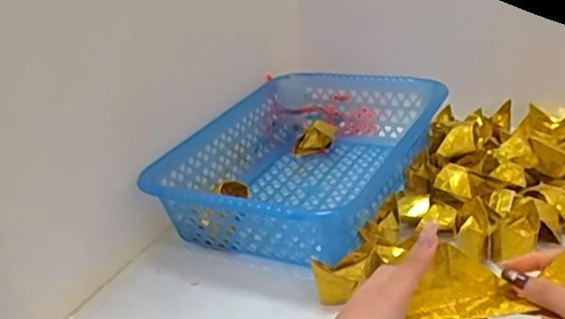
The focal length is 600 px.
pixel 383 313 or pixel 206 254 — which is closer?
pixel 383 313

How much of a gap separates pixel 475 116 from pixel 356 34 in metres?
0.18

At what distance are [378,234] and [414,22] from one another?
34.1cm

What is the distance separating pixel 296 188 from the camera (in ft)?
2.28

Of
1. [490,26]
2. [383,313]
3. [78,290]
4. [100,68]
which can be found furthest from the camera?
[490,26]

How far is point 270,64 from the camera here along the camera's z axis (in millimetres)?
828

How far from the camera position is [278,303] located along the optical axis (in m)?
0.52

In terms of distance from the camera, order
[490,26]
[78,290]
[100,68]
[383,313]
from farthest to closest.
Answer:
1. [490,26]
2. [100,68]
3. [78,290]
4. [383,313]

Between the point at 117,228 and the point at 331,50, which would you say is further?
the point at 331,50

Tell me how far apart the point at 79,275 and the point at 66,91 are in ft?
0.57

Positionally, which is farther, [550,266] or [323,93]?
[323,93]

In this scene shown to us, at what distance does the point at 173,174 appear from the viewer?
62.5 centimetres

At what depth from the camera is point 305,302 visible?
51.9 cm

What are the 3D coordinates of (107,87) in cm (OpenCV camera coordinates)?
(-17.8, -7.3, 61.0)

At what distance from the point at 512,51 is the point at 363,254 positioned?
41.2cm

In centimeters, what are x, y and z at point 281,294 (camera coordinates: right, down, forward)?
(-0.1, 12.0, 53.3)

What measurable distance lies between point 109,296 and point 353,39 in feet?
1.44

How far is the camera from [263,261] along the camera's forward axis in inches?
22.83

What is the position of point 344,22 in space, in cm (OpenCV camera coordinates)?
(8.1, -17.7, 77.9)

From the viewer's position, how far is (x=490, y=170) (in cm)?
64.7

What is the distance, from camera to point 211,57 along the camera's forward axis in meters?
0.74

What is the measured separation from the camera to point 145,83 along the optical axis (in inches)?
25.54

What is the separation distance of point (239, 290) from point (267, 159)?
25.0 centimetres
